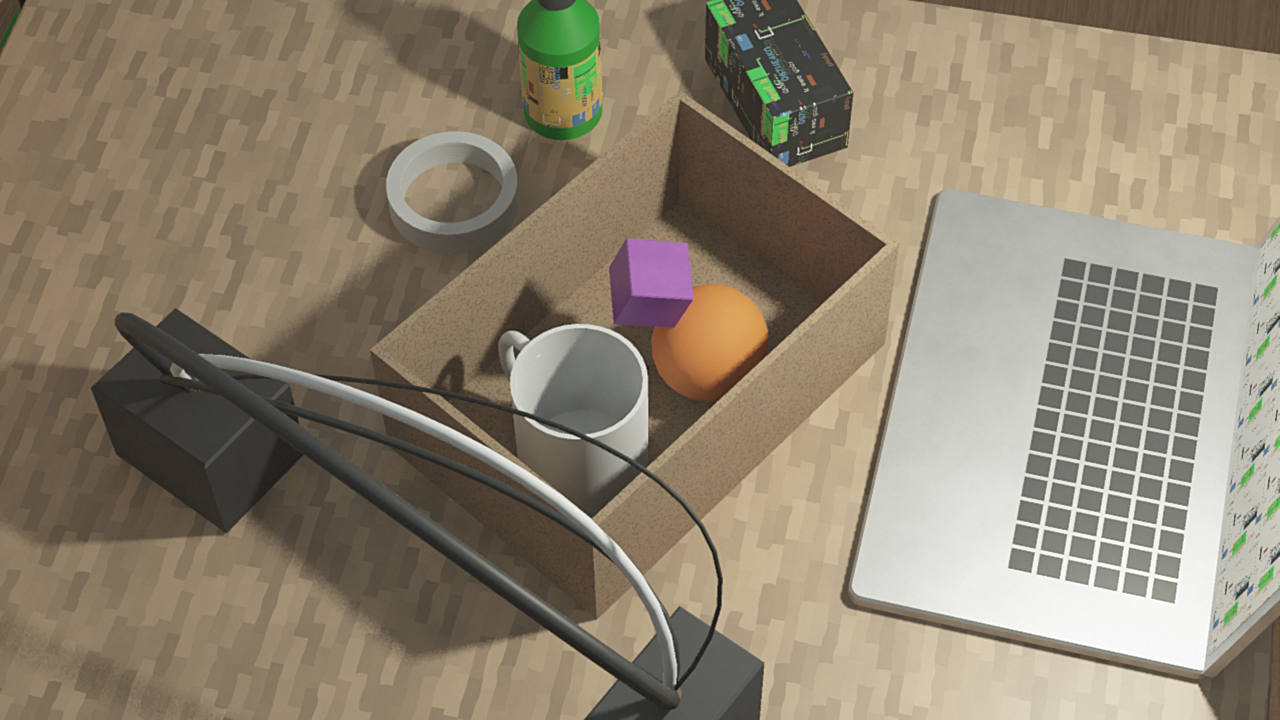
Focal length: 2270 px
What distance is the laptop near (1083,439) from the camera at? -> 156 centimeters or so.
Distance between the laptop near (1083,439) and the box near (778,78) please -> 35 centimeters or so.
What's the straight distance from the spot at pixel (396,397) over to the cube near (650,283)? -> Approximately 18 centimeters.
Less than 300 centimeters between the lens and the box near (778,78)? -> Yes.
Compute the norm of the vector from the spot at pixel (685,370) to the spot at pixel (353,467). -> Approximately 35 centimeters.
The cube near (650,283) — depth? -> It's about 150 centimeters away.
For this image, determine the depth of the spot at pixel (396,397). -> The spot at pixel (396,397) sits about 150 centimeters away.
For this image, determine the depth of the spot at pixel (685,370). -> Somewhere near 154 centimeters.
